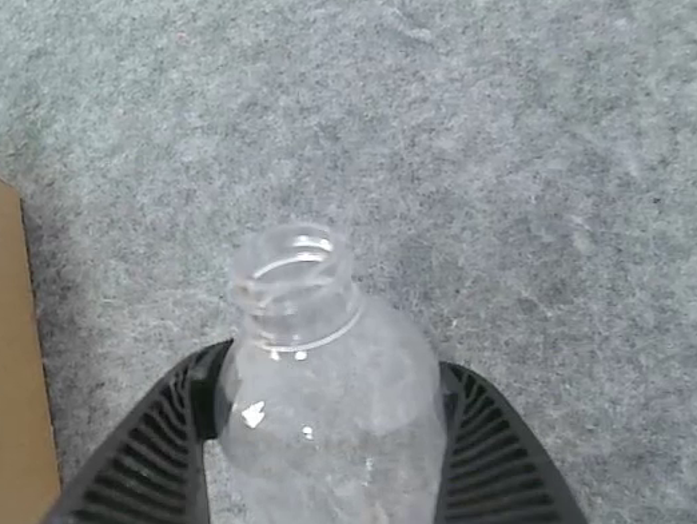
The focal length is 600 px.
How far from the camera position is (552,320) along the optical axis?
0.657 feet

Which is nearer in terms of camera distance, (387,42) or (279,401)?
(279,401)

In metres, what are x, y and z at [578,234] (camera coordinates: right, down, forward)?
(0.080, -0.009, 0.208)

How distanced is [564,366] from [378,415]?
9.8 cm

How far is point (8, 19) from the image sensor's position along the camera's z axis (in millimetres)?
337

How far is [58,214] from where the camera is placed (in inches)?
10.78

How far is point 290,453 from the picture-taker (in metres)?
0.122

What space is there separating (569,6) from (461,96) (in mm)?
57

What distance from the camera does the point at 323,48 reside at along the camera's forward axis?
0.882ft

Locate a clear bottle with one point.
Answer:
(315, 395)

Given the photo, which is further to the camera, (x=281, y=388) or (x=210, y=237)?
(x=210, y=237)

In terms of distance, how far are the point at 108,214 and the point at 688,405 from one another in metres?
0.234

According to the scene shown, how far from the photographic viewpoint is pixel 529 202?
0.714 ft

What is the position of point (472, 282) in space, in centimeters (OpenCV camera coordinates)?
(4.4, 0.7, 21.2)

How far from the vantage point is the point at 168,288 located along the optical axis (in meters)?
0.244

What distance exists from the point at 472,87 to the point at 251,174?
0.097 m

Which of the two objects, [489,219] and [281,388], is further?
[489,219]

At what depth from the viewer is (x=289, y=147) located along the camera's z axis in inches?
10.00
